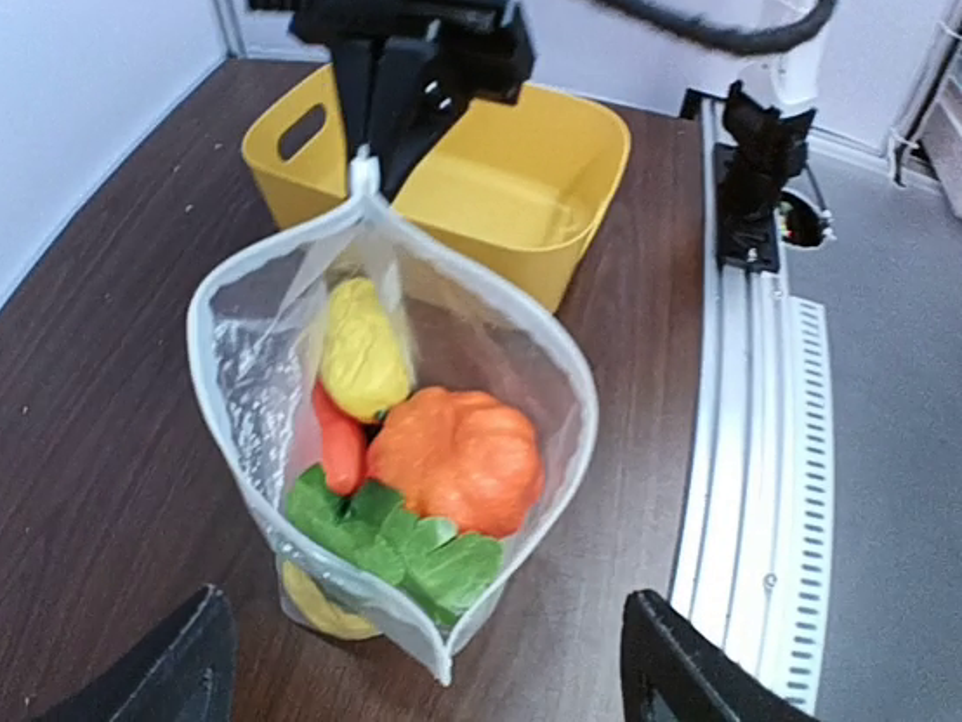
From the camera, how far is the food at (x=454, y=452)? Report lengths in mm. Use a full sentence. Looking through the camera, the food at (x=454, y=452) is about 234 mm away.
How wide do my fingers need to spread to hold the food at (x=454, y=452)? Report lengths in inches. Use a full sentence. To grasp the food at (x=454, y=452), the gripper must open about 2.9 in.
